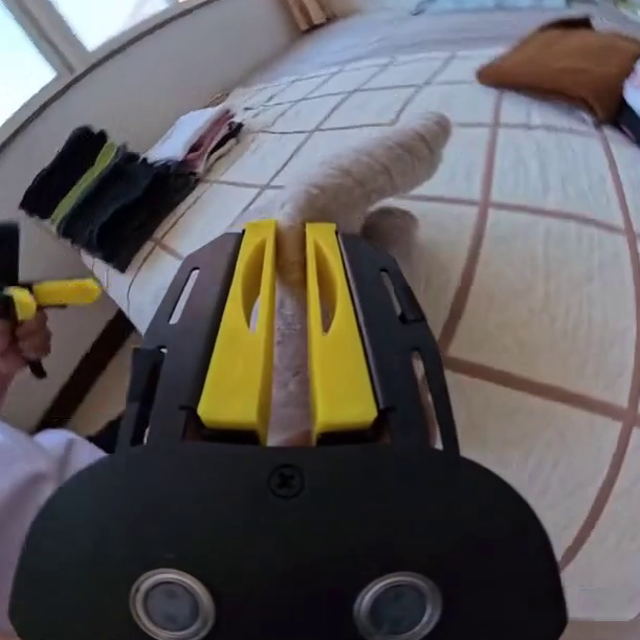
[INFO] pixel x=359, y=26 to pixel x=210, y=428 dist (centimeters): 194.6
[INFO] pixel x=169, y=16 depth from viewpoint (centimeters): 89.2
[INFO] sensor-to-pixel x=219, y=70 distance (centimeters): 121.9
[INFO] pixel x=396, y=27 to pixel x=169, y=16 straight line (centimeters): 124.7
[INFO] est. distance pixel x=219, y=70 to pixel x=444, y=35 (centimeters): 125.0
[INFO] pixel x=396, y=27 observed depth (centimeters): 90.0
[INFO] pixel x=207, y=74 camera distance (centimeters): 118.5
